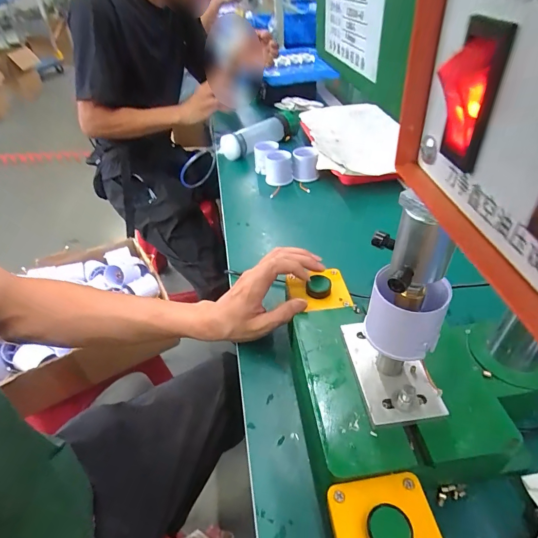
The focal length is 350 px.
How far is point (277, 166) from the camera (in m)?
0.699
